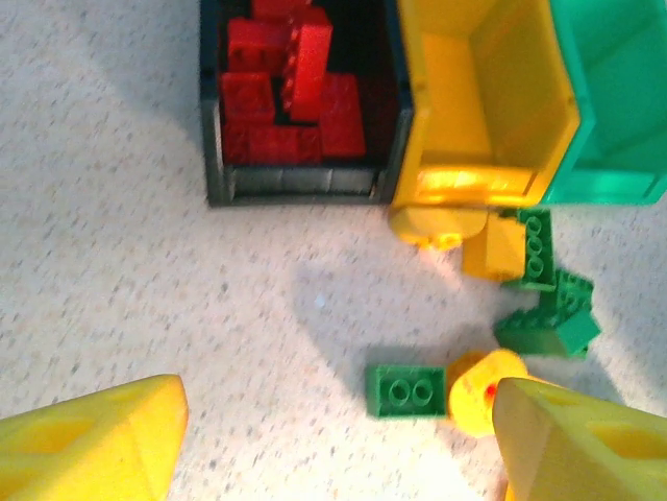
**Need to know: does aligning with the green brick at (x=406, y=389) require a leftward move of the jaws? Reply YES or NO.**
NO

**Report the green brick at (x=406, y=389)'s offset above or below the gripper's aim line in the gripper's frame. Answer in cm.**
12.2 down

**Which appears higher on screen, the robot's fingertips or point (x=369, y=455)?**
the robot's fingertips

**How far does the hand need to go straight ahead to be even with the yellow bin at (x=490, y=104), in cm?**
29.4

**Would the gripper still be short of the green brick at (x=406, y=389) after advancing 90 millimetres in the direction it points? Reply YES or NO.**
YES

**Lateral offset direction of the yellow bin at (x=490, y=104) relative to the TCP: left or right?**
right

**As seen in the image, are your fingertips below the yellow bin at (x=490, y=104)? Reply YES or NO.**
YES

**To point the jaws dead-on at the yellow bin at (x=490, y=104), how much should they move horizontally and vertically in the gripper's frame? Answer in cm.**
12.6 right, 2.7 up

